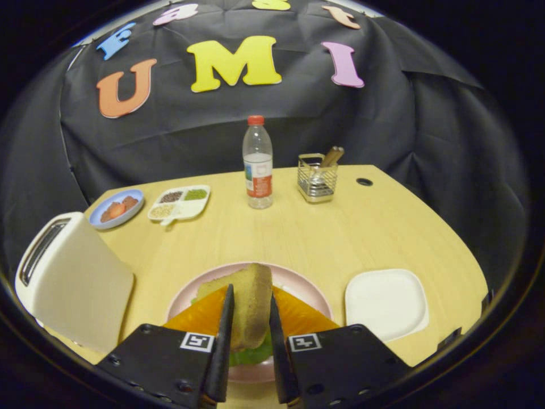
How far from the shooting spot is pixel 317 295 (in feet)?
0.687

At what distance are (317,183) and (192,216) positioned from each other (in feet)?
1.023

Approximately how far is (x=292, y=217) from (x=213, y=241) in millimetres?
184

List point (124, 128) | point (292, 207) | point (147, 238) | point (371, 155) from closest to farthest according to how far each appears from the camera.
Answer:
point (147, 238) → point (292, 207) → point (124, 128) → point (371, 155)

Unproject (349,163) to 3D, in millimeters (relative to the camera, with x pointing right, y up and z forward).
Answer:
(387, 234, 831)

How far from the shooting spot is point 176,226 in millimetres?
385

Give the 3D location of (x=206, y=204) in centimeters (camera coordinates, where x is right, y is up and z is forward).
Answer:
(-17.9, 0.1, 47.4)

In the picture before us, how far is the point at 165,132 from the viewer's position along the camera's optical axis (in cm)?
59.8

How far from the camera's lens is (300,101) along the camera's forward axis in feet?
2.069

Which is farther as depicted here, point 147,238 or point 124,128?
point 124,128

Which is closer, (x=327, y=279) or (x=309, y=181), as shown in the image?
(x=327, y=279)

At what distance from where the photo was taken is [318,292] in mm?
210

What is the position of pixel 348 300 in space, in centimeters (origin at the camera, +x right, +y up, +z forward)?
(11.5, -15.8, 21.4)

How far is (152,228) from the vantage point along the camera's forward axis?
14.66 inches

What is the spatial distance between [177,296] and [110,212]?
16.06 inches

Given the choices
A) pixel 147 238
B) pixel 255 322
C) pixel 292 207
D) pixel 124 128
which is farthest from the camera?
pixel 124 128

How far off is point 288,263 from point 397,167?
2.974ft

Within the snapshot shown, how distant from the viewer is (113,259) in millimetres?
186

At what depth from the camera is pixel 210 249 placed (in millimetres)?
329

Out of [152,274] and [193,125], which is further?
[193,125]

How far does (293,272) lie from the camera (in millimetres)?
241

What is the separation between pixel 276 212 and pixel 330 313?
29.6 cm

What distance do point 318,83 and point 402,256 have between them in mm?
760
